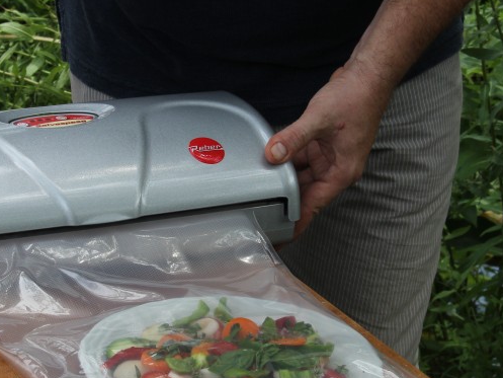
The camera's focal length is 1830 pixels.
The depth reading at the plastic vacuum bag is 141 cm.
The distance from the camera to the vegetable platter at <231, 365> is 126 cm.
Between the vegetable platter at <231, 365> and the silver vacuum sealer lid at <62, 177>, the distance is 27 cm.
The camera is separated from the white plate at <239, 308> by 137 cm.
